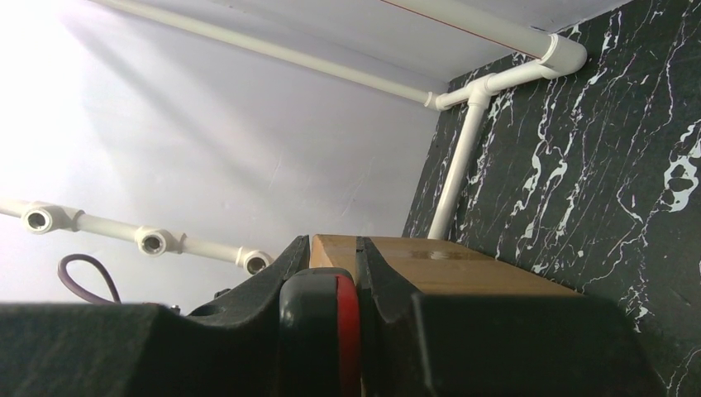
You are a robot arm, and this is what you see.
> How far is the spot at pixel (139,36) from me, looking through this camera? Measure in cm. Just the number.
76
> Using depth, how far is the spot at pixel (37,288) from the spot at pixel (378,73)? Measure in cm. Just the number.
91
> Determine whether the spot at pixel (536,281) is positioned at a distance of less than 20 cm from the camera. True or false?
False
